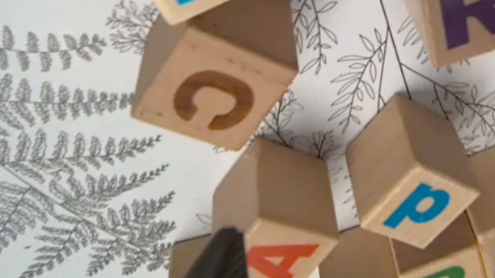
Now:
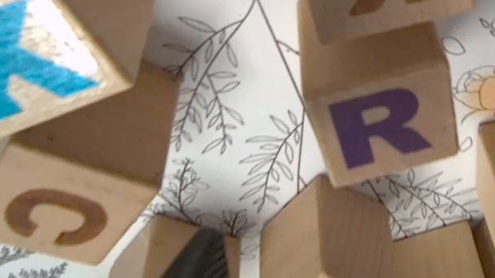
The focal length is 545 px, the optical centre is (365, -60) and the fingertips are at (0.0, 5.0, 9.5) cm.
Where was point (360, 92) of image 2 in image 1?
out of view
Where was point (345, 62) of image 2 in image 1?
out of view
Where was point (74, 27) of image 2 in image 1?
out of view
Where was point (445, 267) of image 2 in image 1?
out of view
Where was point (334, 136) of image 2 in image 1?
[439, 17]
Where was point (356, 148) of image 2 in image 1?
[455, 28]
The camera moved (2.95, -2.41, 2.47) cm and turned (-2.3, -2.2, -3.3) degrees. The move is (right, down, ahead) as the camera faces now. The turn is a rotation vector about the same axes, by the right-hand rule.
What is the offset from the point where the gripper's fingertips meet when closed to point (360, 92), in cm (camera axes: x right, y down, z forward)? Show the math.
In image 1: out of view, so can't triangulate
Depth ~ 10.8 cm
Right of the camera ~ -0.1 cm
Down from the camera ~ 2.8 cm
From the fingertips = (right, down, depth) - fingertips = (-0.1, 2.8, 10.8) - (0.0, 5.0, 9.5) = (-0.1, -2.2, 1.3) cm
Between the fingers? no
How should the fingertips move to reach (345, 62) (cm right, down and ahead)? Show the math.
In image 1: out of view, so can't triangulate
Depth ~ 11.0 cm
Right of the camera ~ -0.4 cm
Down from the camera ~ 2.3 cm
From the fingertips = (right, down, depth) - fingertips = (-0.4, 2.3, 11.0) - (0.0, 5.0, 9.5) = (-0.4, -2.7, 1.5) cm
Between the fingers? no
